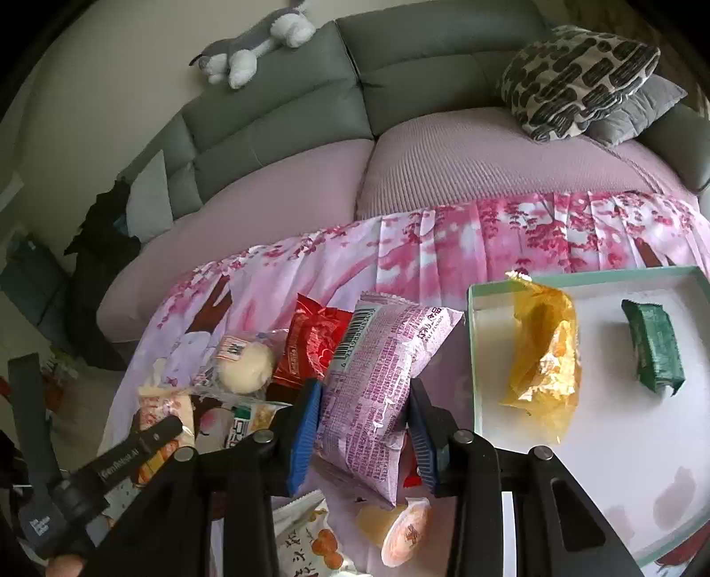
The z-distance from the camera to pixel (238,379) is 213 mm.
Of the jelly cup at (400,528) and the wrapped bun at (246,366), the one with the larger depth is the wrapped bun.
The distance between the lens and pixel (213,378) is 213 mm.
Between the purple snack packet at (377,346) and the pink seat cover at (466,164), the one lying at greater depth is the pink seat cover.
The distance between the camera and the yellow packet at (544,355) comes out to 127 mm.
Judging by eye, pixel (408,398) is 107 mm from the camera.
